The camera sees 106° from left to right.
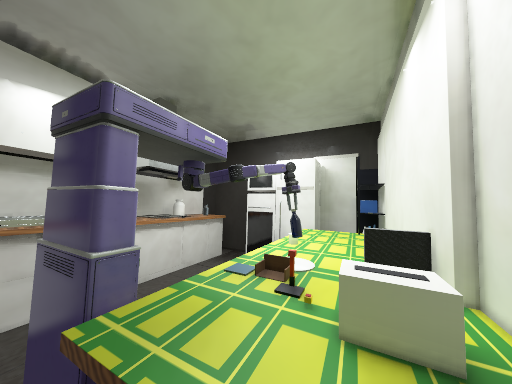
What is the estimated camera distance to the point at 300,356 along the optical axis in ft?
1.56

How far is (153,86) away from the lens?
2.65 metres

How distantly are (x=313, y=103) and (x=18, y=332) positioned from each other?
13.433ft

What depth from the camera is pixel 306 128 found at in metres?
3.94

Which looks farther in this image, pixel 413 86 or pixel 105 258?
pixel 413 86

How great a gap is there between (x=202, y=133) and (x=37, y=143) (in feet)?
6.96

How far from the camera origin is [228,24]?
66.93 inches

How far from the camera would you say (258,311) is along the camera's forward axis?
2.202 feet

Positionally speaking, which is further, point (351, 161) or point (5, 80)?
point (351, 161)

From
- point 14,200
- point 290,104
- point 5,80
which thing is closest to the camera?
point 5,80

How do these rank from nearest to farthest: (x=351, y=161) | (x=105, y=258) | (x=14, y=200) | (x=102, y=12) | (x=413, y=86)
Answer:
(x=105, y=258) → (x=413, y=86) → (x=102, y=12) → (x=14, y=200) → (x=351, y=161)

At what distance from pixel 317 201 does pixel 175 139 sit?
302.5 centimetres

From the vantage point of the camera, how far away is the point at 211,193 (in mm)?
4949

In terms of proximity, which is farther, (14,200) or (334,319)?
(14,200)

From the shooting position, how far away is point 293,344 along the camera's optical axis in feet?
1.70

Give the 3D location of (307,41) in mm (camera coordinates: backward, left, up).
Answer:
(-1853, -496, 1449)

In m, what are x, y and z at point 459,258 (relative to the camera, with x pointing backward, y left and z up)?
(-0.757, -0.801, -0.262)

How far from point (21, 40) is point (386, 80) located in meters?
4.01

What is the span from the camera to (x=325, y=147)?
12.781 feet

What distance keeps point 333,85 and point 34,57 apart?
10.868 feet

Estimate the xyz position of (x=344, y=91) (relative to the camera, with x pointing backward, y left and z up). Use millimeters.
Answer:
(-2639, -1214, 1378)

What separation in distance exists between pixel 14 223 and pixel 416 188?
128.11 inches

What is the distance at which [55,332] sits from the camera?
718 millimetres
